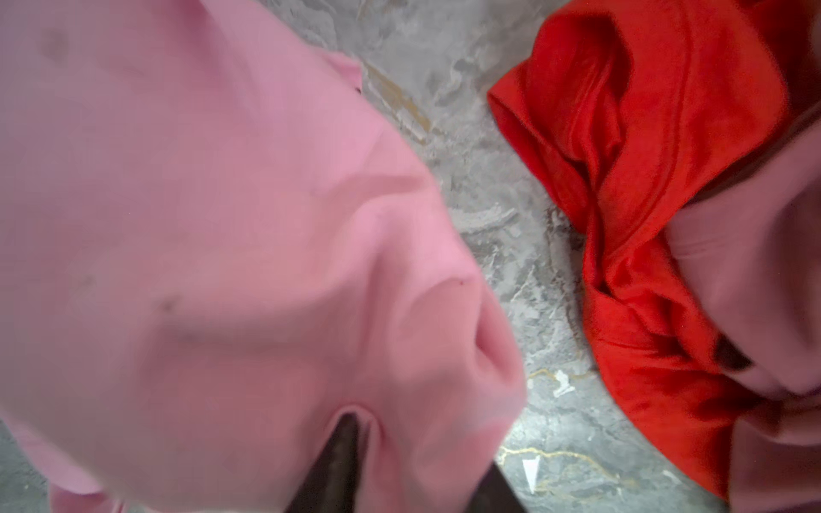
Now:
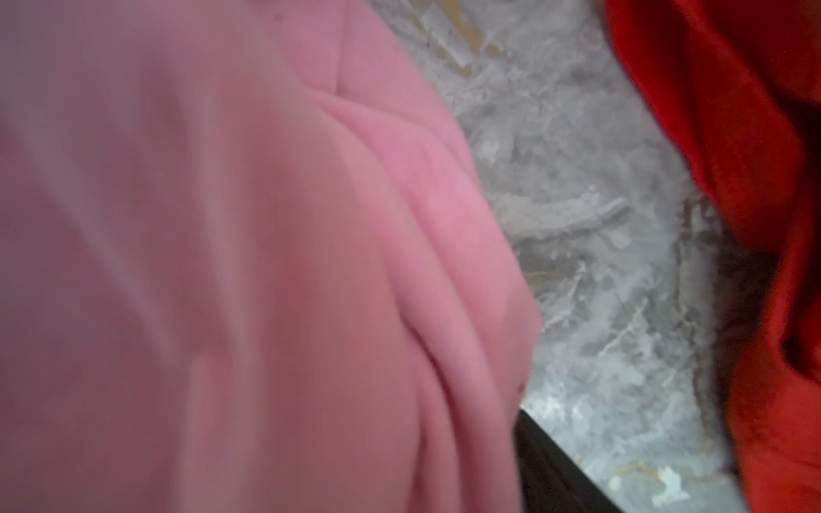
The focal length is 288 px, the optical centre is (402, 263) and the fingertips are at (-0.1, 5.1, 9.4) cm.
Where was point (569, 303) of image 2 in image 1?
[490, 270]
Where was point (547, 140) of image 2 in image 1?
[470, 178]
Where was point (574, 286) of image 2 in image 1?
[492, 260]
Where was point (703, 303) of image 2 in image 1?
[565, 266]
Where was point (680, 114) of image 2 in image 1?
[537, 163]
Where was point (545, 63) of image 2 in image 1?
[465, 137]
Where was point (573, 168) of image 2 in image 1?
[485, 192]
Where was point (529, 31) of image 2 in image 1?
[455, 121]
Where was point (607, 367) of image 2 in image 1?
[516, 308]
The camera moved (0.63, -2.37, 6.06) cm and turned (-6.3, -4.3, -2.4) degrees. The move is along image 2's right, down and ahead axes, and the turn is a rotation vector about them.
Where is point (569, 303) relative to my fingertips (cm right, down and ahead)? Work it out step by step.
Same point in image 1: (490, 270)
Lens distortion: small
Without the rotation = (490, 270) rotated by (6.3, 4.3, 2.4) degrees = (515, 242)
Parallax in y = 242 − 303 = -61 px
Pixels from centre = 242 − 263 = -21 px
Depth = (focal length × move down − pixels from centre × move ahead) / parallax = (288 × (-2.37) − (-21) × 6.06) / (-61) = (-682.56 − (-127.26)) / (-61) = -555.3 / (-61) = 9.1 cm
Right of the camera = (x − centre x) × depth / focal length = (569 − 402) × 9.1 / 288 = 5.3 cm
Down from the camera = (y − centre y) × depth / focal length = (303 − 263) × 9.1 / 288 = 1.3 cm
From the fingertips = (right, down, depth) − fingertips = (5.3, 1.3, 9.1) − (-0.1, 5.1, 9.4) = (5.4, -3.8, -0.3) cm
If I closed now, would that point be between the fingertips? no
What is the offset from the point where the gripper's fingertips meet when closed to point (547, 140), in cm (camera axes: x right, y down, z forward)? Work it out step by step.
Same point in image 1: (470, 178)
Lens distortion: small
Without the rotation = (470, 178) rotated by (6.3, 4.3, 2.4) degrees = (501, 144)
Parallax in x = 501 − 547 = -46 px
Pixels from centre = 501 − 402 = 99 px
Depth = (focal length × move right − pixels from centre × move ahead) / parallax = (288 × 0.63 − 99 × 6.06) / (-46) = (181.44 − 599.94) / (-46) = -418.5 / (-46) = 9.1 cm
Right of the camera ≈ 4.6 cm
Down from the camera ≈ -3.7 cm
From the fingertips = (right, down, depth) − fingertips = (4.6, -3.7, 9.1) − (-0.1, 5.1, 9.4) = (4.7, -8.8, -0.3) cm
If I closed now, would that point be between the fingertips? no
